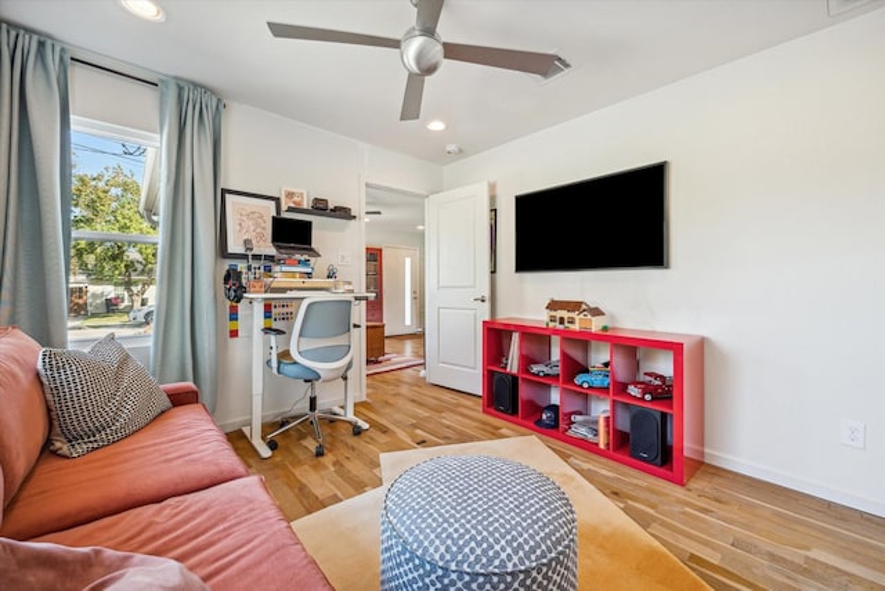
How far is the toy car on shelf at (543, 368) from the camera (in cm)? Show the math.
Edges: (527, 368), (559, 368)
Real size ≈ 24.3 cm
Size in pixels = 559 − 527 = 32 px
Focal length ≈ 360 px
Distance = focal length × real size ÷ size in pixels = 360 × 24.3 ÷ 32 = 273.4 cm
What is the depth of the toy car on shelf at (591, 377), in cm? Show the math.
Edges: (573, 379), (610, 379)
Real size ≈ 24.7 cm
Size in pixels = 610 − 573 = 37 px
Distance = focal length × real size ÷ size in pixels = 360 × 24.7 ÷ 37 = 240.3 cm
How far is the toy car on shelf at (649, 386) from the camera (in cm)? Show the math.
Edges: (625, 386), (673, 386)
Real size ≈ 28.1 cm
Size in pixels = 673 − 625 = 48 px
Distance = focal length × real size ÷ size in pixels = 360 × 28.1 ÷ 48 = 210.8 cm
